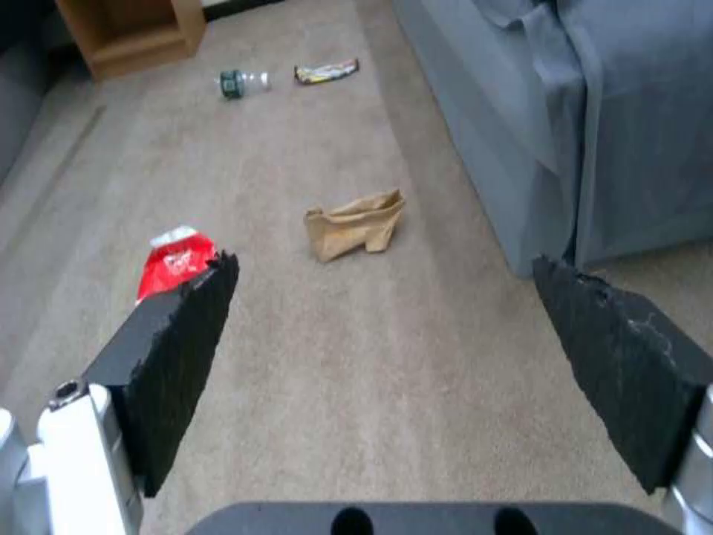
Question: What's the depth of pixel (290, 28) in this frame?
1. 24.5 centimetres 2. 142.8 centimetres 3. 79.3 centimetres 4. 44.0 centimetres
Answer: 2

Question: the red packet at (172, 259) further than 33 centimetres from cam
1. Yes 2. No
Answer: 1

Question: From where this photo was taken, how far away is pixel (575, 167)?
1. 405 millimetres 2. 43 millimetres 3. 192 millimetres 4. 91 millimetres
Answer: 1

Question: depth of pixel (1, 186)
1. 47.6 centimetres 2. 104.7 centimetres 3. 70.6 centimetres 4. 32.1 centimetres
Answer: 2

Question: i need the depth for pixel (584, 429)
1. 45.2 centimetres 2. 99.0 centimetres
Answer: 1

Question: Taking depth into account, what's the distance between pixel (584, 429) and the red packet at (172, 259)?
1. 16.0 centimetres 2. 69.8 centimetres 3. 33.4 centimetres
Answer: 2

